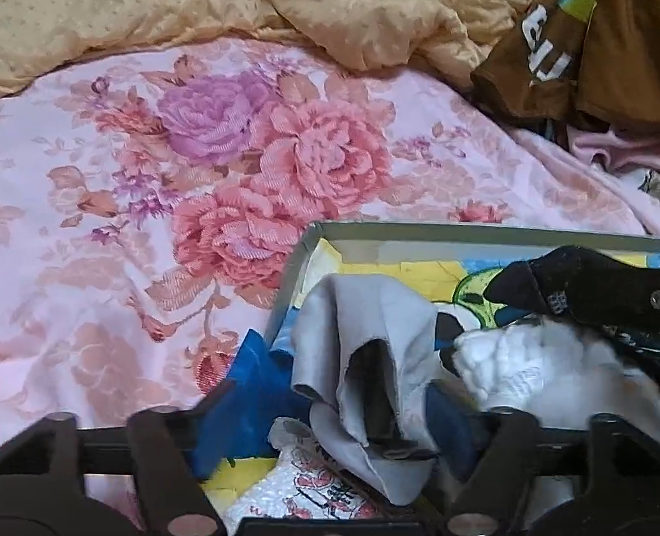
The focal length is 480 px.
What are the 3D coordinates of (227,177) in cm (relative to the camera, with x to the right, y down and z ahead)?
(-9.1, -8.1, 41.5)

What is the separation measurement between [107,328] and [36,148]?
0.846 ft

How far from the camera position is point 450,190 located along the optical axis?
422 millimetres

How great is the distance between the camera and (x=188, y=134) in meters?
0.42

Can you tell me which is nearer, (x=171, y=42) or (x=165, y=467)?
(x=165, y=467)

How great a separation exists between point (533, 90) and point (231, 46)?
0.36 meters

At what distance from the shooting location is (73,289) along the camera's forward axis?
0.797 ft

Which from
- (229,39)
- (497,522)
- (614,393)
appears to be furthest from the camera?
(229,39)

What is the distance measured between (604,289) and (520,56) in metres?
0.47

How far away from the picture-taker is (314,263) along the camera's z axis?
32.1 centimetres

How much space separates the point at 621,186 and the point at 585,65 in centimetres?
15.6

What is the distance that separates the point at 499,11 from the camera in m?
0.53

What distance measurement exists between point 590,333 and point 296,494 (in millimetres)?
110

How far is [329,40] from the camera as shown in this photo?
0.50 m

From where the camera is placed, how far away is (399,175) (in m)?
0.45

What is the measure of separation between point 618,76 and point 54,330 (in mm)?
551

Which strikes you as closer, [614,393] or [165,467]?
[165,467]

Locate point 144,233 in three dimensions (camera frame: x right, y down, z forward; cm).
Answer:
(-14.4, -2.7, 35.2)

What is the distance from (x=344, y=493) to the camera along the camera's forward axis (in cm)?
14.4

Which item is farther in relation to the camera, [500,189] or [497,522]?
[500,189]

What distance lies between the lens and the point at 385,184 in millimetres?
437

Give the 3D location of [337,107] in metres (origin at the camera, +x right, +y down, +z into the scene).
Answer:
(0.008, -0.170, 0.488)

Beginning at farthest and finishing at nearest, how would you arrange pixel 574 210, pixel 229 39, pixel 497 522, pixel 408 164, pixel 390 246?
1. pixel 229 39
2. pixel 408 164
3. pixel 574 210
4. pixel 390 246
5. pixel 497 522
